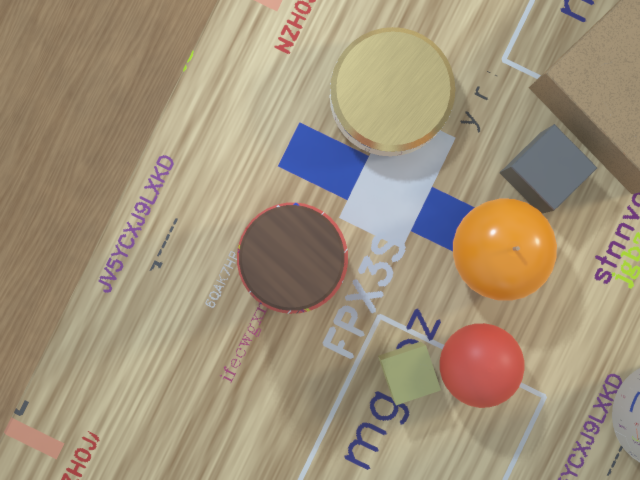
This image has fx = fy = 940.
Am I right that the cube at (548, 170) is wider than 1.5 inches? Answer in JSON.
Answer:
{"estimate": true}
The block at (409, 373) — how wide is it in reality? Measure in inches. Answer in JSON.
Answer:
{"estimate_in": 1.3}
What's the depth to the cube at (548, 170)? Measure in inches. Answer in JSON.
Answer:
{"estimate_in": 24.7}
How broad is the can? Measure in inches. Answer in JSON.
Answer:
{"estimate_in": 3.3}
